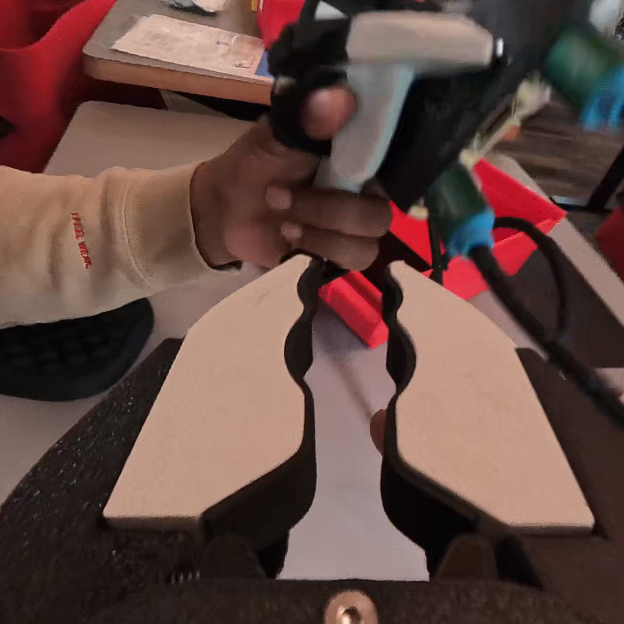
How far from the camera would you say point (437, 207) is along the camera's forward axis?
5.81 inches

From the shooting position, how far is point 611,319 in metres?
0.56

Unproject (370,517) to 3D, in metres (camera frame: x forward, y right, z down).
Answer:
(0.342, 0.045, 0.148)

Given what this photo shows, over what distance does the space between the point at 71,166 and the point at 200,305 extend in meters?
0.28

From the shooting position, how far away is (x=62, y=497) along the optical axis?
69mm

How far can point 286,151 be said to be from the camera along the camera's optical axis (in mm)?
213

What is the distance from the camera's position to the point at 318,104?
0.564 feet

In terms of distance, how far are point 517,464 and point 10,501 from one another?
73 mm

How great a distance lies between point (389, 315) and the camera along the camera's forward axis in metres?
0.11

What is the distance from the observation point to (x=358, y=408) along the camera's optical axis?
40.8cm

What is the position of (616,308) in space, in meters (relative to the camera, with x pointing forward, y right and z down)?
(0.575, 0.403, -0.005)

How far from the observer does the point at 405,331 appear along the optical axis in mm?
98

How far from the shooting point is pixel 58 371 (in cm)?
37.0

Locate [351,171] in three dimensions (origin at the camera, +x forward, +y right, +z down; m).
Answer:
(0.176, 0.016, -0.054)
